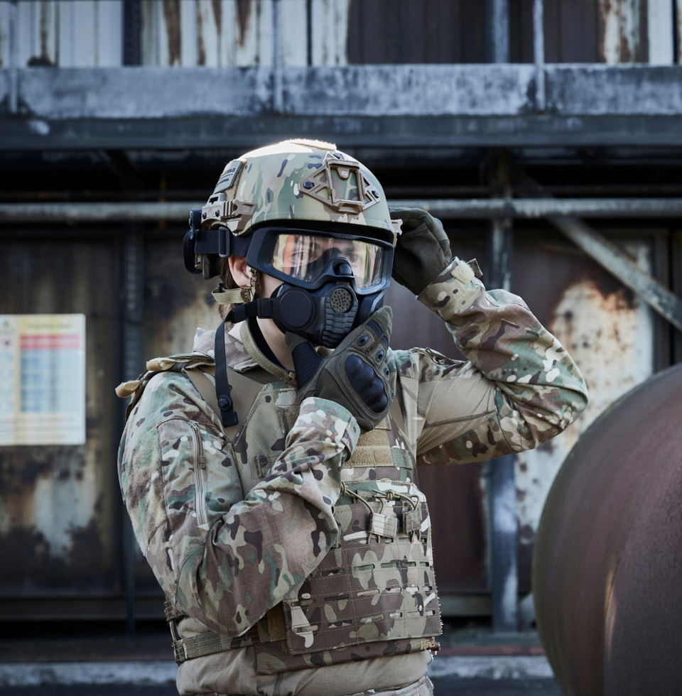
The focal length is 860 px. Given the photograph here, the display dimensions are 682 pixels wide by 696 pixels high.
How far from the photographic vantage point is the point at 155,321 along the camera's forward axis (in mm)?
5727

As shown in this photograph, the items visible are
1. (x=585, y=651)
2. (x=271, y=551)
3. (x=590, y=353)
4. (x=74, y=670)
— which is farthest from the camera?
(x=590, y=353)

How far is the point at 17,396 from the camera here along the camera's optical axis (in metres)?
5.61

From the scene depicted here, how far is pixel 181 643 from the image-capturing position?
1.70 metres

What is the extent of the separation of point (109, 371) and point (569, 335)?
3.06m

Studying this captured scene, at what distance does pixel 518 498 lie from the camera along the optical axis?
222 inches

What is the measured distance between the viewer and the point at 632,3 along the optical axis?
5.60 m

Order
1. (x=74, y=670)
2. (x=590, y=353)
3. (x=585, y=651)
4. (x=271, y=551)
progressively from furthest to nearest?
(x=590, y=353) > (x=74, y=670) > (x=585, y=651) > (x=271, y=551)

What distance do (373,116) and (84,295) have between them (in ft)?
7.52

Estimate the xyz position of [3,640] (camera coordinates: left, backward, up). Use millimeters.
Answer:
(2147, -5477, -1867)

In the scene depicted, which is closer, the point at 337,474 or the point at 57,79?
the point at 337,474

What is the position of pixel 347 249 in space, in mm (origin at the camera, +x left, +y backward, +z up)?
(-14, -1818, 208)

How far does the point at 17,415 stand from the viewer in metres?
5.63

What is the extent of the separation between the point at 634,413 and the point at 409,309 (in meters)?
3.00

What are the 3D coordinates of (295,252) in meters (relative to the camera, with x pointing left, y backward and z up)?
(0.09, -1.79, 0.20)

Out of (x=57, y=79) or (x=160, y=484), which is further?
(x=57, y=79)

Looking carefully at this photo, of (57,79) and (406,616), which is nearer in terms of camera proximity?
(406,616)

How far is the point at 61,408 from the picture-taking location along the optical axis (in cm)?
565

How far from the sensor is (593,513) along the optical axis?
2.67 metres

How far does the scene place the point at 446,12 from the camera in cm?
573

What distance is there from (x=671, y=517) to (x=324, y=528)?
1.05 m

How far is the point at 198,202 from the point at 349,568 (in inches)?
167

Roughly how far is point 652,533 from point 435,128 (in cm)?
324
